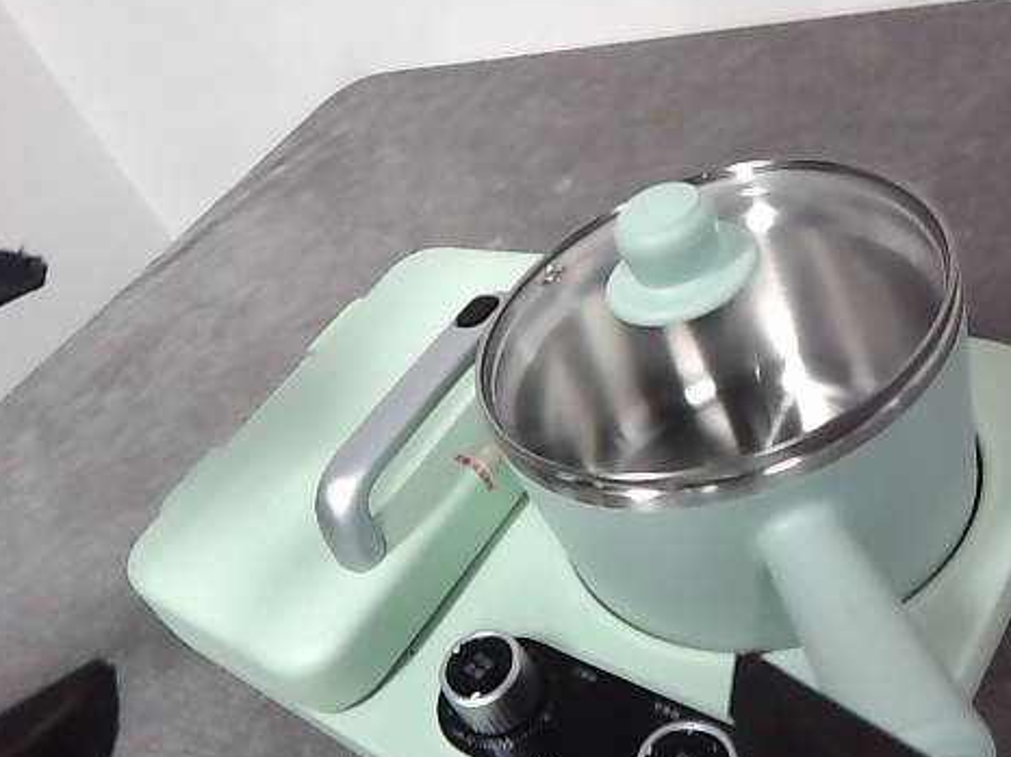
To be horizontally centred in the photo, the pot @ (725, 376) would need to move left.
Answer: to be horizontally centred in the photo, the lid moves left.
